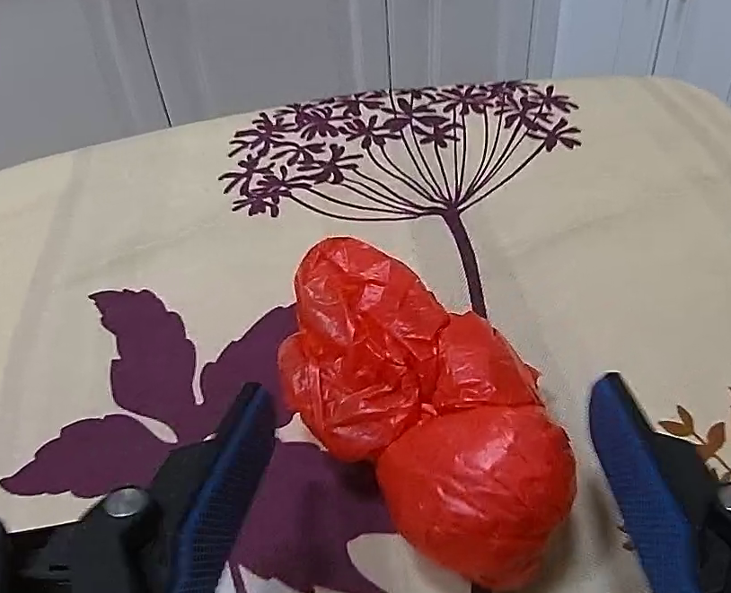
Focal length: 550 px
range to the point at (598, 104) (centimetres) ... 25.4
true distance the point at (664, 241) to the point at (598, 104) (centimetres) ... 10.2
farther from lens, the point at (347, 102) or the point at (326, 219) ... point at (347, 102)
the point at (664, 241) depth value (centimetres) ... 18.9
